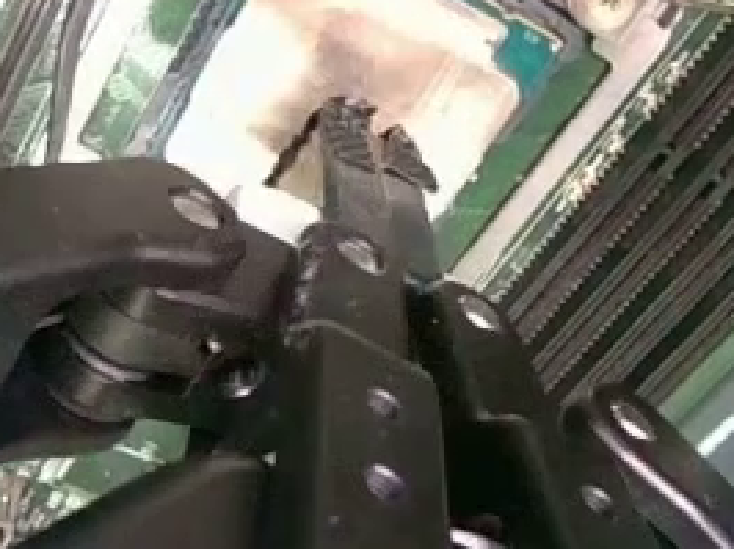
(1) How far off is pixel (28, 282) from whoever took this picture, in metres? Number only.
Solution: 0.090
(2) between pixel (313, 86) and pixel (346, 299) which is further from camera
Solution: pixel (313, 86)
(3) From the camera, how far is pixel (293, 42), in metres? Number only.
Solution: 0.156
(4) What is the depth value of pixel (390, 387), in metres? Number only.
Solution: 0.095
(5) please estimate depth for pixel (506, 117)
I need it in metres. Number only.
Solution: 0.163
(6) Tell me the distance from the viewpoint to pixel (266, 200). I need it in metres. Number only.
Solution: 0.148
